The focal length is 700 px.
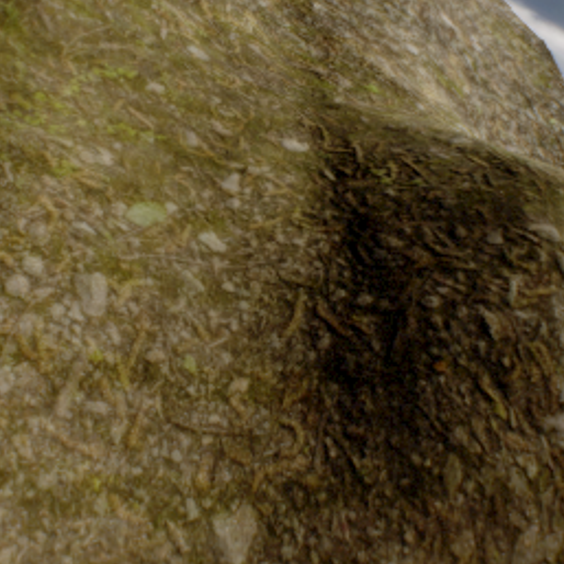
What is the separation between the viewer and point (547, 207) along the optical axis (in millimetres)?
26500

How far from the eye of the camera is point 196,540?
18726 mm

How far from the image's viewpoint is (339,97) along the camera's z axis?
3457cm

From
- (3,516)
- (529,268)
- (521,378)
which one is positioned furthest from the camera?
(529,268)

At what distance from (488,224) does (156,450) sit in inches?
556

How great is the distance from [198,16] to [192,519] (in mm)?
24078

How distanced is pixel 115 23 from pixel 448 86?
2566cm

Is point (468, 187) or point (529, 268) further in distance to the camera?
point (468, 187)

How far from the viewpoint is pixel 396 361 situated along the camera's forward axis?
73.5 feet

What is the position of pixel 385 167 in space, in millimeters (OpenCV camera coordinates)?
(4179, -4790, 28010)

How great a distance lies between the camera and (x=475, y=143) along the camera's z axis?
98.6 ft

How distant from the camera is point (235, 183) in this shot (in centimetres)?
2611

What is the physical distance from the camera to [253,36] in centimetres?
3584

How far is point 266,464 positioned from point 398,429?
13.2 ft

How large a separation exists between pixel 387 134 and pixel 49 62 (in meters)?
14.5

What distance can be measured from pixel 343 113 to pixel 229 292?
1341cm

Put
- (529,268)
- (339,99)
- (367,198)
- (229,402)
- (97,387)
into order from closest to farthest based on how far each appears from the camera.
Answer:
(97,387) < (229,402) < (529,268) < (367,198) < (339,99)

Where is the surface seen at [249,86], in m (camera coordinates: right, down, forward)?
(-1.47, -9.06, 30.95)

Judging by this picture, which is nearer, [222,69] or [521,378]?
[521,378]

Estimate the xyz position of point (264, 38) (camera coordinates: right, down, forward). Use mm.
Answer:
(-917, -13396, 36495)

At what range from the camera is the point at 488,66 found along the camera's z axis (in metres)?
52.9

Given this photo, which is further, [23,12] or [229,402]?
[23,12]

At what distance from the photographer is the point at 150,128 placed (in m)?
25.6
